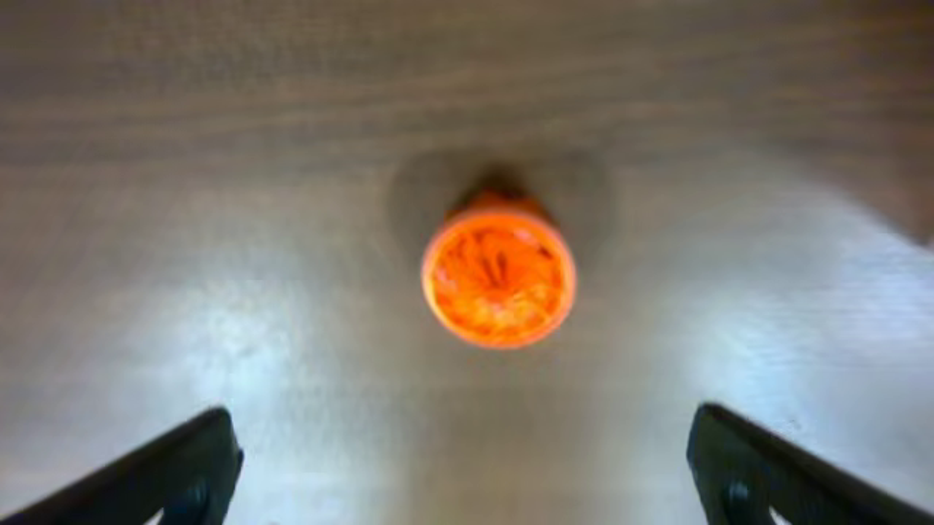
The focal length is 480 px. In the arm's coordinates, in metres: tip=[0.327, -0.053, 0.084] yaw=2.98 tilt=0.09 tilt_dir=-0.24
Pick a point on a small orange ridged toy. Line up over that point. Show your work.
Small orange ridged toy: at (498, 263)
Spot straight below the gripper: (485, 272)
Error right in the image ≈ 0.004 m
Error up in the image ≈ 0.004 m
Image right, in the arm's axes = (cos(yaw), sin(yaw)) = (cos(2.98), sin(2.98)) = (-0.987, 0.161)
Image up, in the arm's axes = (-sin(yaw), cos(yaw)) = (-0.161, -0.987)
Move = error right × image right + error up × image up = 0.004 × (-0.987, 0.161) + 0.004 × (-0.161, -0.987) = (-0.005, -0.003) m
Goal = tip + move = (0.327, -0.053) + (-0.005, -0.003) = (0.322, -0.056) m
Distance to move = √((-0.005)² + (-0.003)²) = 0.006 m
Lined up to begin with (within 0.02 m)? 0.006 < 0.02, so yes
